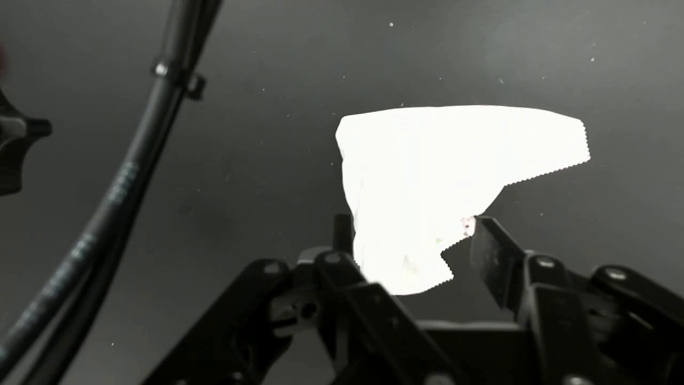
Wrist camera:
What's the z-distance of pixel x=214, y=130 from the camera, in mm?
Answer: It's roughly 331 millimeters from the lens.
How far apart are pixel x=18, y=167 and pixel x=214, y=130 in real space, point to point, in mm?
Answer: roughly 193 millimeters
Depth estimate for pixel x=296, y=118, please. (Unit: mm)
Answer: Somewhere near 318 millimeters.
